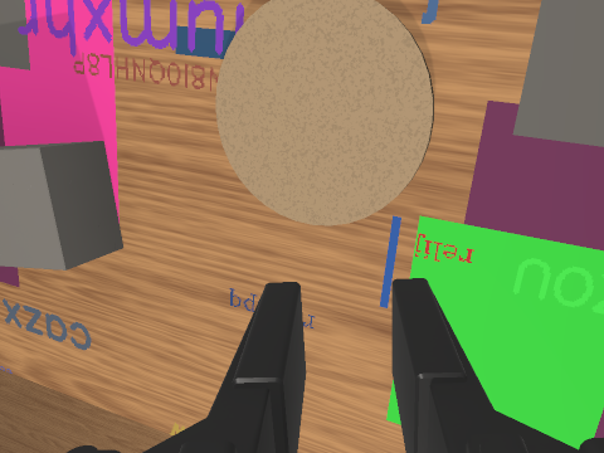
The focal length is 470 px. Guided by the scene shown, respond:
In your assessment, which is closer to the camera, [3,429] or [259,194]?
[259,194]

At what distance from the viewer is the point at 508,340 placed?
0.181 metres

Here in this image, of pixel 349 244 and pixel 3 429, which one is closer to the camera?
pixel 349 244

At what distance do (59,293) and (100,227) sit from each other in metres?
0.069

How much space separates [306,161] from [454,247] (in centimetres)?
6.8

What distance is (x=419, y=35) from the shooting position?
0.547 ft

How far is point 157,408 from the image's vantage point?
0.270 metres

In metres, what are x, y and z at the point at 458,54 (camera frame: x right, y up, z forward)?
(0.055, 0.061, 0.163)

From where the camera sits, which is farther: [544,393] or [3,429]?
[3,429]

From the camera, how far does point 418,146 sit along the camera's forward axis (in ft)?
0.566

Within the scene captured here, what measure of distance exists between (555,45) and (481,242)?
0.072 metres

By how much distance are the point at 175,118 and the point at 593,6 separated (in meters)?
0.167

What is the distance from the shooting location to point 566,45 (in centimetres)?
14.9

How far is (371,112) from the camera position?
17.7cm

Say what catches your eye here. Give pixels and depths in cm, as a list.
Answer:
- coaster (325, 108): 18.4 cm
- block (25, 205): 21.8 cm

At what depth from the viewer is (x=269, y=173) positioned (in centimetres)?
20.0

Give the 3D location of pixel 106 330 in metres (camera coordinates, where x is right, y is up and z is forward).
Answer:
(-0.107, -0.057, 0.270)

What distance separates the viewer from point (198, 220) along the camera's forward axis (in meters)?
0.227
